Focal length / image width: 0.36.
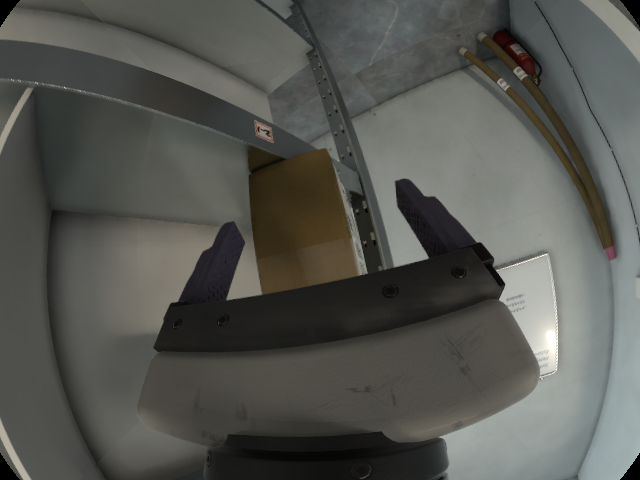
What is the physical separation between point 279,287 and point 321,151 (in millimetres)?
123

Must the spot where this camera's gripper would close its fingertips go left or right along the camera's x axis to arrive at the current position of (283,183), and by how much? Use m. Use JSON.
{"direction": "left", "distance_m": 0.029}

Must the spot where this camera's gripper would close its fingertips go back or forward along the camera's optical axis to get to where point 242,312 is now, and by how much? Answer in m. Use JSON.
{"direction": "back", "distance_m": 0.086}

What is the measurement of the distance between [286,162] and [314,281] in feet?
0.358

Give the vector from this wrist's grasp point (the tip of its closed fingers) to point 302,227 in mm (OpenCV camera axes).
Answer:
(-11, 8, 35)

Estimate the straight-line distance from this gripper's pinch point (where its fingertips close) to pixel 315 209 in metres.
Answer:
0.036

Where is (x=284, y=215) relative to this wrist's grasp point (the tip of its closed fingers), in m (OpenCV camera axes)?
(-0.026, -0.003, 0.042)

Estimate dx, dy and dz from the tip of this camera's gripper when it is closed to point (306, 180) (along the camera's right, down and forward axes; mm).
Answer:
(-8, -33, 42)

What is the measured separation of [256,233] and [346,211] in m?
0.081

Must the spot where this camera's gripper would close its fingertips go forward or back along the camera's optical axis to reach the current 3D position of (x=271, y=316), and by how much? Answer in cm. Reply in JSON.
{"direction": "back", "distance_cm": 8.9}

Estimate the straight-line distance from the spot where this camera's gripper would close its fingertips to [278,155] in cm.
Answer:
8.2

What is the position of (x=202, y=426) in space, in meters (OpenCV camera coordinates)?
(-0.028, 0.044, 0.037)

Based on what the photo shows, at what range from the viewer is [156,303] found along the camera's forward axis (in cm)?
22.9

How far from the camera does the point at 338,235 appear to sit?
0.180 m

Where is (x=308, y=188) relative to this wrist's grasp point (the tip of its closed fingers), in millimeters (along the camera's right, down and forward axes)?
(-6, -25, 40)

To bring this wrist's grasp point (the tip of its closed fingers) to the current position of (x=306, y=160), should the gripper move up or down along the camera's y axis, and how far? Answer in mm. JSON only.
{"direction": "up", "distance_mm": 52}

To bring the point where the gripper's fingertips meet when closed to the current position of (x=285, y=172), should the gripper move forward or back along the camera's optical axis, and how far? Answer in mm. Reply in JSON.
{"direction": "forward", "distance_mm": 49}

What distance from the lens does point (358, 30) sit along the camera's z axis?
69.8 centimetres

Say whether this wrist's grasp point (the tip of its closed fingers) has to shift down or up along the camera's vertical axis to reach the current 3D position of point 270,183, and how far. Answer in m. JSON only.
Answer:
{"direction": "up", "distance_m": 0.033}

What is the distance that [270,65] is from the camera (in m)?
0.454
